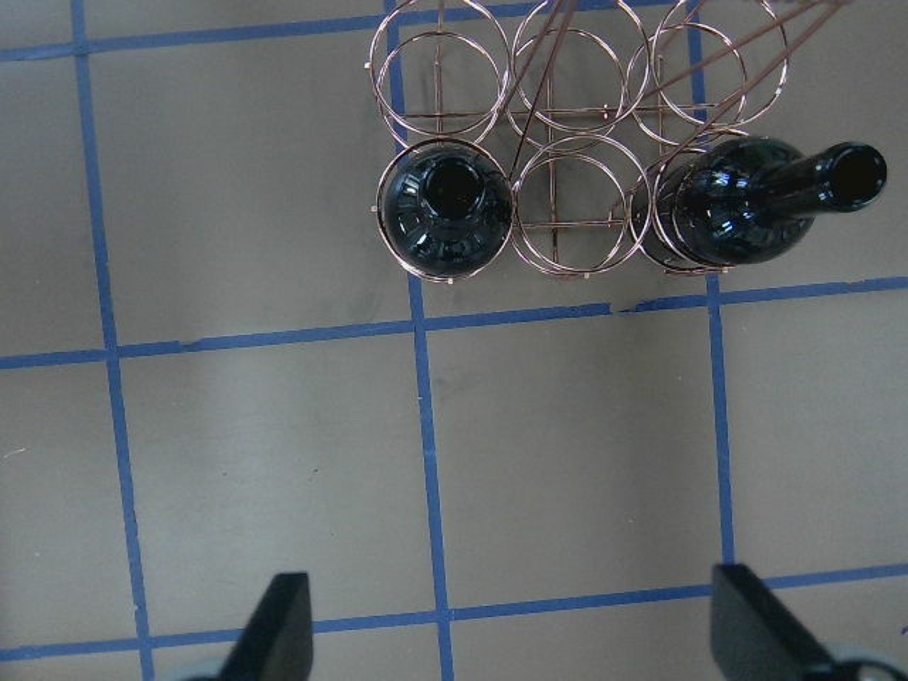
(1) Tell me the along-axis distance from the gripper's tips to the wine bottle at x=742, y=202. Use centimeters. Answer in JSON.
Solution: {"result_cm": 19.7}
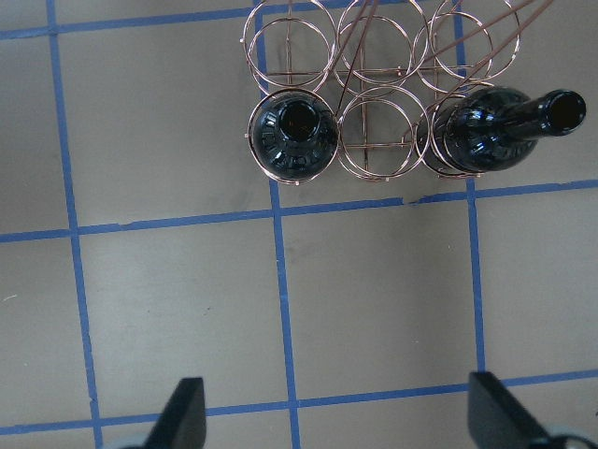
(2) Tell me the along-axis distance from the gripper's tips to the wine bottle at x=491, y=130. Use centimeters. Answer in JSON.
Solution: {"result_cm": 19.5}
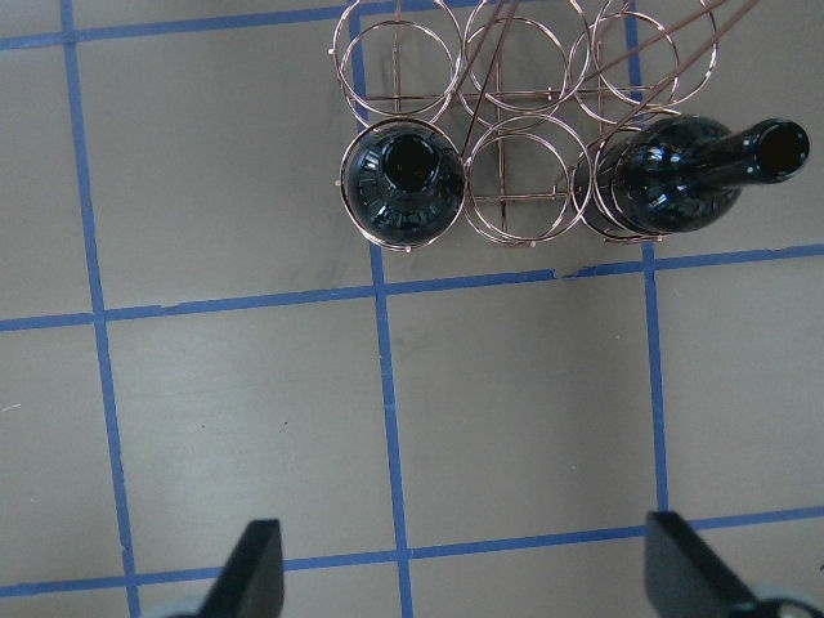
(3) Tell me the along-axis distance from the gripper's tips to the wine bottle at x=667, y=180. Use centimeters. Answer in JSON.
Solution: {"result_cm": 19.9}
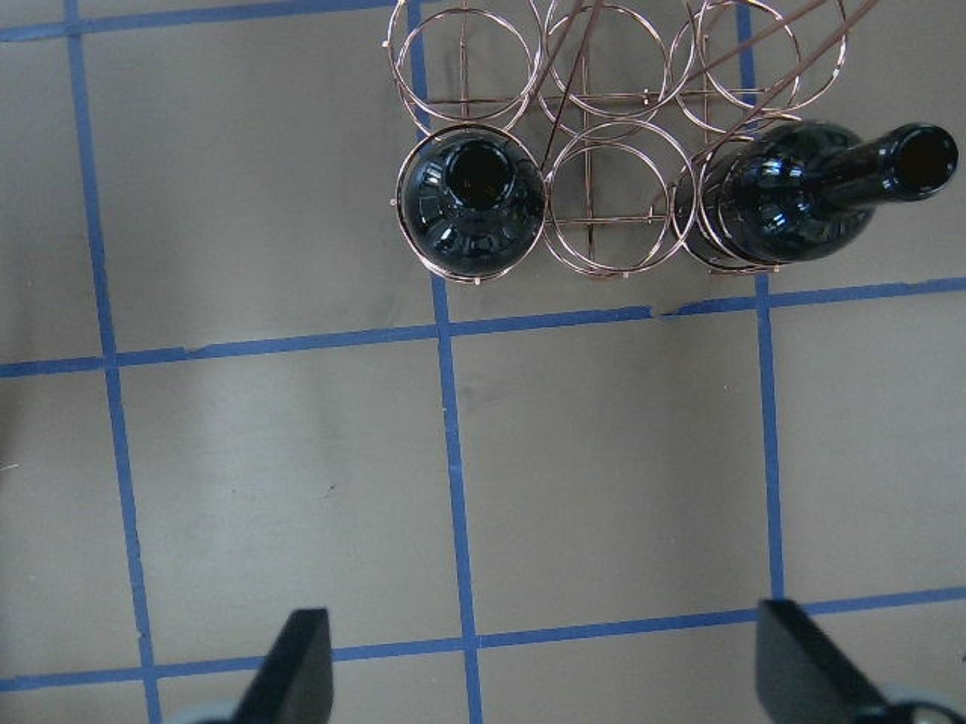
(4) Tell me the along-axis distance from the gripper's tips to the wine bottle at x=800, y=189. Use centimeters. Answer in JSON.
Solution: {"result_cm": 18.5}
